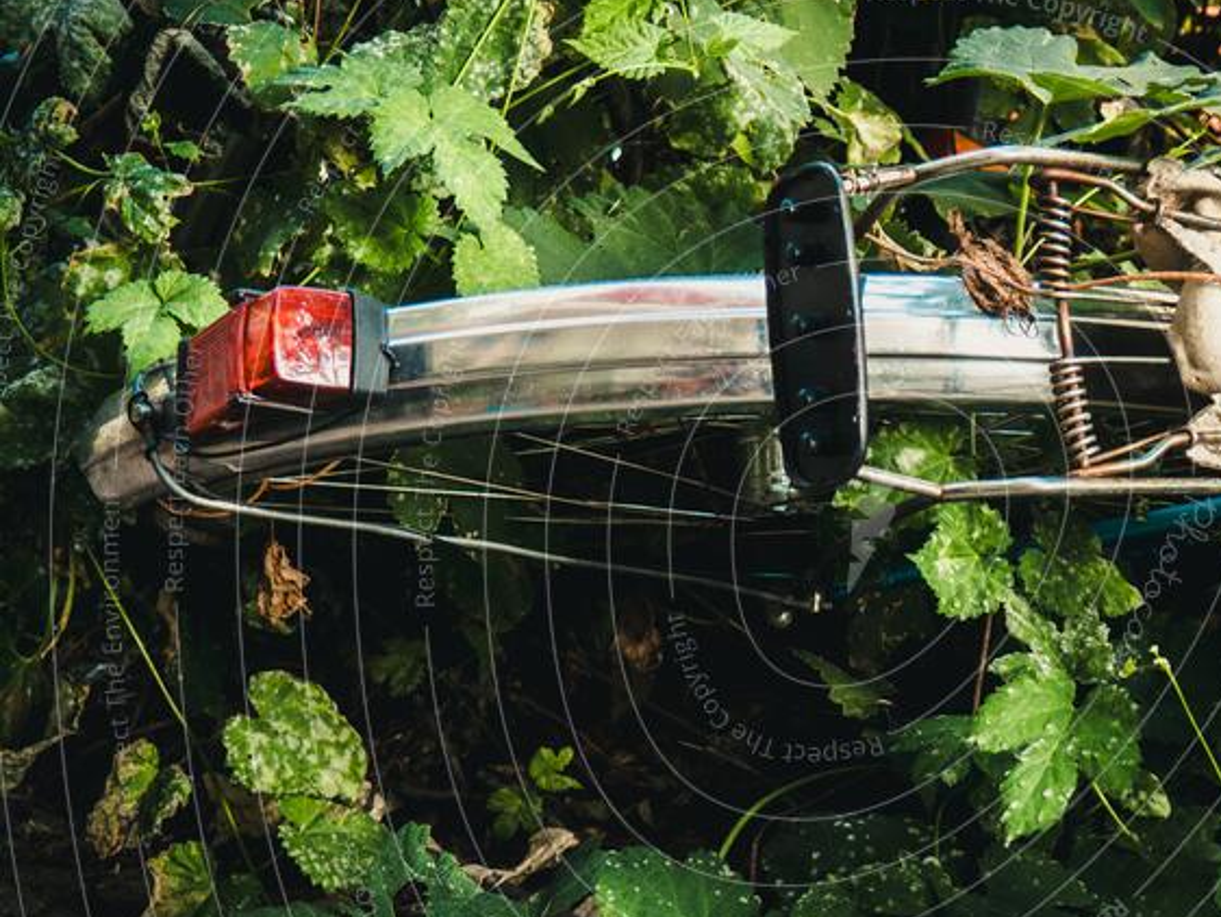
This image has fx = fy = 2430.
Input: Need the farther of the red rear light and the surface at [581, 755] from the camera.
Output: the surface at [581, 755]
Input: Need the farther of the surface at [424, 802] and the vine stem at [1202, 739] from the camera.
Output: the surface at [424, 802]
Input: Need the farther of the coiled metal spring and the surface at [555, 646] from the camera.
Output: the surface at [555, 646]
Input: How far does the surface at [581, 755] sit from the vine stem at [1202, 739]? Roughly is fine.
Output: 413 mm
Input: Is the surface at [479, 31] less than 600 mm out from the lens?
Output: no
Input: distance the red rear light at [272, 357] and the coiled metal spring at [1065, 361]
Roughly is fine.
Output: 310 mm
